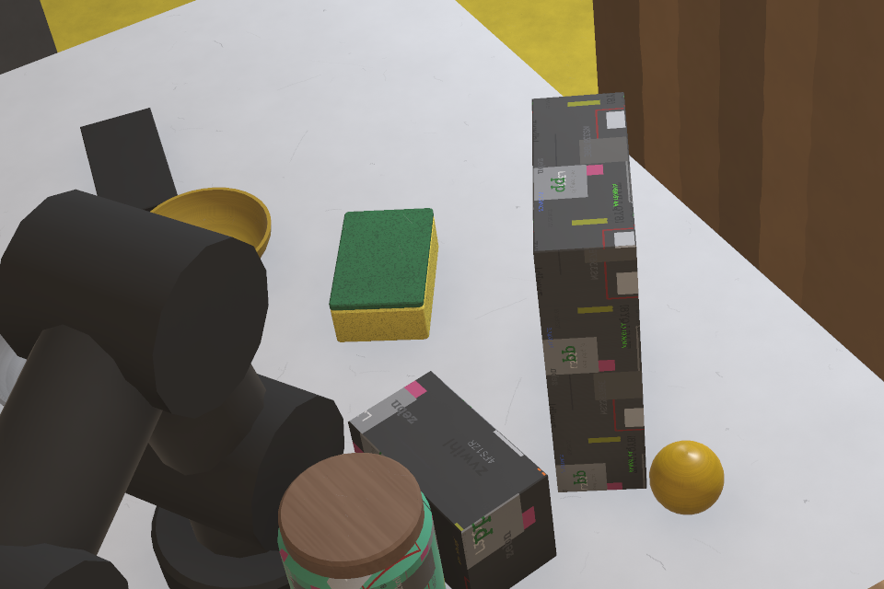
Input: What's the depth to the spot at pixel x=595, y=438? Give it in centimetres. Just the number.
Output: 99.9
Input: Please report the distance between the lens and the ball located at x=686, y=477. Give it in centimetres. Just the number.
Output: 98.0
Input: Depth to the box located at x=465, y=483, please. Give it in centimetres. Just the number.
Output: 94.8
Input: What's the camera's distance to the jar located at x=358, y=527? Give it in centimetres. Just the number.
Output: 86.6
